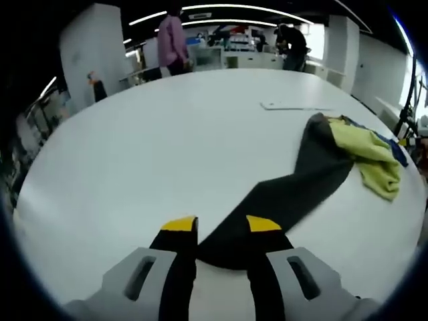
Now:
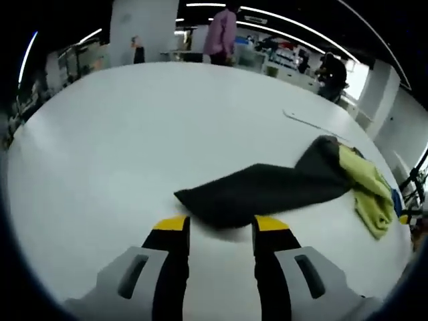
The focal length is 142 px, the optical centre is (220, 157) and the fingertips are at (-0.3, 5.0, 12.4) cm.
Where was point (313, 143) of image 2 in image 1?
[305, 132]
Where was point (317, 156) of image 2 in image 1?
[312, 144]
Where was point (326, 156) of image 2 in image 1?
[320, 139]
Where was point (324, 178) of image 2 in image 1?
[327, 167]
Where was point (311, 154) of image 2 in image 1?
[307, 145]
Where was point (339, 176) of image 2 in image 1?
[339, 157]
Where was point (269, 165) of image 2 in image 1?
[270, 181]
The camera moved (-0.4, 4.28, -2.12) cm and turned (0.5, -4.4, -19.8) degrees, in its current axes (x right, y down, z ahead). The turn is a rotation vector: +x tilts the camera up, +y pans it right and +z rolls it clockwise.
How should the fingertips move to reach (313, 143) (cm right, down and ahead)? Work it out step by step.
Same point in image 1: (305, 132)
Lens distortion: too large to triangulate
Depth ≈ 26.3 cm
Right of the camera ≈ 20.4 cm
Down from the camera ≈ -3.0 cm
From the fingertips = (right, down, depth) - fingertips = (20.4, -3.0, 26.3) - (-0.3, 5.0, 12.4) = (20.7, -8.0, 13.9) cm
Would closing now pinch that exact spot? no
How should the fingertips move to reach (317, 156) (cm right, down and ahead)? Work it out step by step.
Same point in image 1: (312, 144)
Lens distortion: too large to triangulate
Depth ≈ 23.9 cm
Right of the camera ≈ 19.6 cm
Down from the camera ≈ -0.2 cm
From the fingertips = (right, down, depth) - fingertips = (19.6, -0.2, 23.9) - (-0.3, 5.0, 12.4) = (19.9, -5.2, 11.5) cm
Would closing now pinch that exact spot? no
